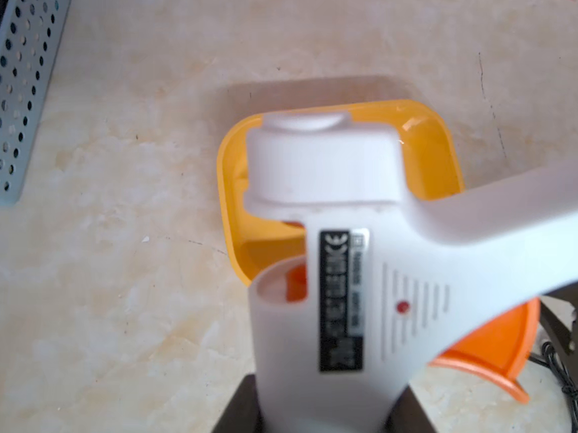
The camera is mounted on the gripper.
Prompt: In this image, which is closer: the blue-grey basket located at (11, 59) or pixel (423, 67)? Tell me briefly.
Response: Going with the blue-grey basket located at (11, 59).

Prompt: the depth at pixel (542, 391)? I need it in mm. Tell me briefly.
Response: 382 mm or so.

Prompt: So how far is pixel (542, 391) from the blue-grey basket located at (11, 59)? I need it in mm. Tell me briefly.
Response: roughly 624 mm

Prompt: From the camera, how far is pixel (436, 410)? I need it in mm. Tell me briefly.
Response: 366 mm or so.

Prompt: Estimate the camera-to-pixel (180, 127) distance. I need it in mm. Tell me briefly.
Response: Looks like 376 mm.

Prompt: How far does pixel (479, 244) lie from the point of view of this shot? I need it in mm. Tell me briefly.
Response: Maybe 58 mm.

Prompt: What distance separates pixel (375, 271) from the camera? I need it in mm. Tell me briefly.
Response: Looks like 61 mm.

